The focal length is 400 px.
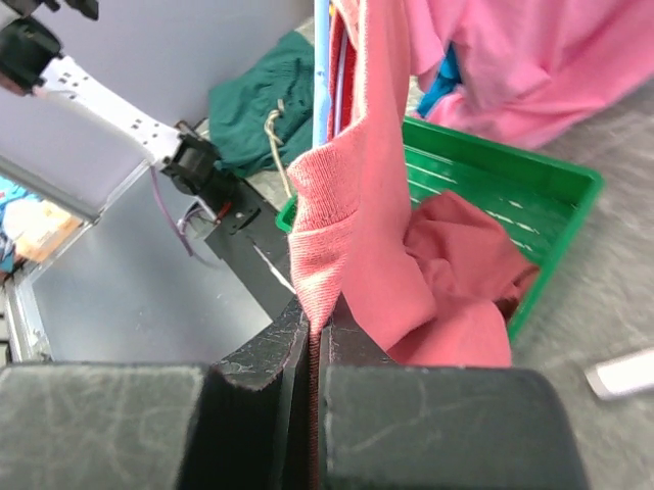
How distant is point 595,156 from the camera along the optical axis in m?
0.532

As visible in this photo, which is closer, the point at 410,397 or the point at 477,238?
the point at 410,397

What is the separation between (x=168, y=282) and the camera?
73.8 cm

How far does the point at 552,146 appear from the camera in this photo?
0.562 metres

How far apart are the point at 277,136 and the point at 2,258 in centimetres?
71.6

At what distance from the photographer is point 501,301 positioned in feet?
1.505

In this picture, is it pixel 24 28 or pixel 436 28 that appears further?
pixel 24 28

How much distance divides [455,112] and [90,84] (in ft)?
1.752

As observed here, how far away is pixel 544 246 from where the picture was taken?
1.660 feet

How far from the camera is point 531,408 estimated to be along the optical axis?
31 mm

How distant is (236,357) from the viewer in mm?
80

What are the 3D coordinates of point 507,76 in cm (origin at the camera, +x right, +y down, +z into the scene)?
(21.3, -20.7, 49.3)

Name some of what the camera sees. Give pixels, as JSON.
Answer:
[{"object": "t-shirt", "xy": [358, 204]}]

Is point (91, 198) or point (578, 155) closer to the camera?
point (578, 155)

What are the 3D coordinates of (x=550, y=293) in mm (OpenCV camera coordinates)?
(260, 61, 482)

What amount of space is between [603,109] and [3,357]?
118.5 centimetres

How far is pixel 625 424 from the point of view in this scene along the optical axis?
404 millimetres

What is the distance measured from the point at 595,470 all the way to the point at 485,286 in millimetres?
208
